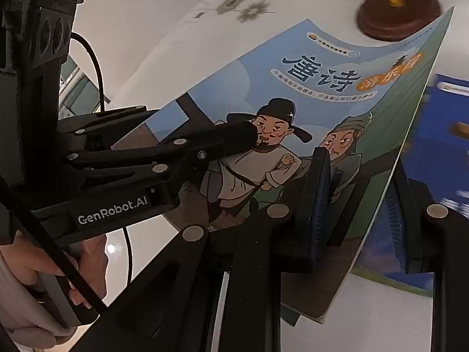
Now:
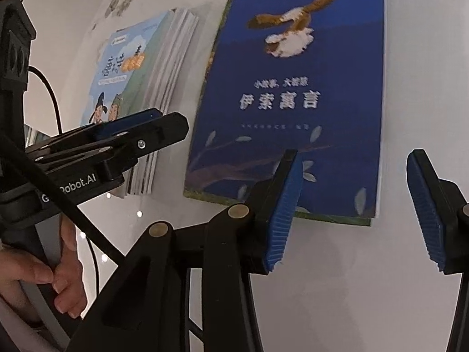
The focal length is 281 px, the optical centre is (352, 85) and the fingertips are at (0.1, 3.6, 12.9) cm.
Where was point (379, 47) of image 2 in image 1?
out of view
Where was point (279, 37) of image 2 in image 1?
out of view
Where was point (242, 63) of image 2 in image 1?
[442, 165]
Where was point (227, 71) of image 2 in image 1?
[425, 168]
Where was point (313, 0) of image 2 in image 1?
out of view
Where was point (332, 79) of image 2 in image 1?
out of view
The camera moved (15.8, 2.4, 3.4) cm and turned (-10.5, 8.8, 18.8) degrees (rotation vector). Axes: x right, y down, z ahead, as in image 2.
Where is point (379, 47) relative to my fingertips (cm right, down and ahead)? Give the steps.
In image 1: out of view, so can't triangulate
Depth ≈ 20.2 cm
Right of the camera = (x - centre x) · depth / focal length = (379 - 352) · 20.2 / 281 = 1.9 cm
Down from the camera = (y - centre y) · depth / focal length = (47 - 85) · 20.2 / 281 = -2.7 cm
From the fingertips = (right, down, depth) - fingertips = (1.9, -2.7, 20.2) - (0.1, 3.6, 12.9) = (1.8, -6.3, 7.3) cm
Would closing now pinch that exact spot? no
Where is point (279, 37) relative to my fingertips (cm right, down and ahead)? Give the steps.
In image 1: out of view, so can't triangulate
Depth ≈ 23.5 cm
Right of the camera ≈ -6.4 cm
Down from the camera ≈ -4.2 cm
From the fingertips = (right, down, depth) - fingertips = (-6.4, -4.2, 23.5) - (0.1, 3.6, 12.9) = (-6.5, -7.8, 10.6) cm
Would closing now pinch that exact spot? no
